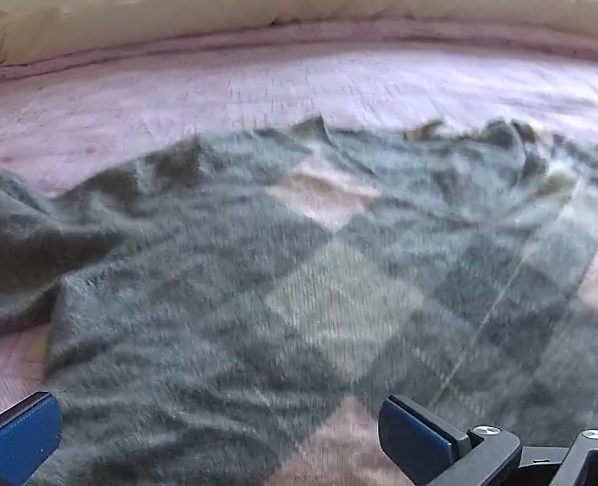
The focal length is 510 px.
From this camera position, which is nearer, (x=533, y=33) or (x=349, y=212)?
(x=349, y=212)

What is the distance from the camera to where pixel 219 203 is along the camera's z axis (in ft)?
0.926

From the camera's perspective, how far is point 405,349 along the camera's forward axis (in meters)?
0.191

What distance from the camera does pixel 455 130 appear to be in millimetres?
366

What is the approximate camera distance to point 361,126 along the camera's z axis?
15.19 inches

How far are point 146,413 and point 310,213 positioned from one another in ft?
0.478

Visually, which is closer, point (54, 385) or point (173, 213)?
point (54, 385)

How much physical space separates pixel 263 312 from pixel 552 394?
0.123m

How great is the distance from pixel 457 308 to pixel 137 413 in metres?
0.137

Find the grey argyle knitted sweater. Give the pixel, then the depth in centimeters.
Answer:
[295, 292], 21.9 centimeters

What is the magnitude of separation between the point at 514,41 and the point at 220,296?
0.682m

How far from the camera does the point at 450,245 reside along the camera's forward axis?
24.7 cm

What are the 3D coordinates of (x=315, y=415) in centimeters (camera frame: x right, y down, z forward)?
(0.7, 5.9, 16.7)

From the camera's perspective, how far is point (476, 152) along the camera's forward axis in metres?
0.337

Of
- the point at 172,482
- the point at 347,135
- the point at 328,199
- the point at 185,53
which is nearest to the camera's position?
the point at 172,482

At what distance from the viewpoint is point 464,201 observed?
28.6cm

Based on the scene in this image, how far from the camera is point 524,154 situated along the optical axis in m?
0.337

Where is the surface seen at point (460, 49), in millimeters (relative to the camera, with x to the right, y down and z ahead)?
(229, -266, 638)
